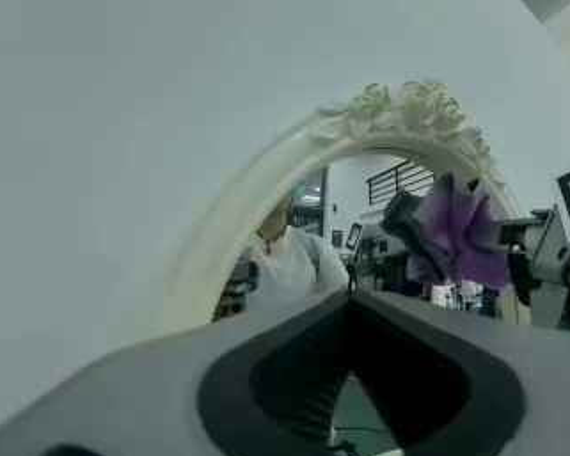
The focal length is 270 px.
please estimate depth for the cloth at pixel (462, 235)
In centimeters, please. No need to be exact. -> 27 cm.
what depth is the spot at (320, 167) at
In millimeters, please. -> 256 mm.
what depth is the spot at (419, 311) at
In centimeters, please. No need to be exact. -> 9 cm.
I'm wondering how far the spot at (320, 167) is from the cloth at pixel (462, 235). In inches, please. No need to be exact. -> 7 in.
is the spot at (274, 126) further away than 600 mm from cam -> No.
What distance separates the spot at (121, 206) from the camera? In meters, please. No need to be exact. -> 0.21 m.
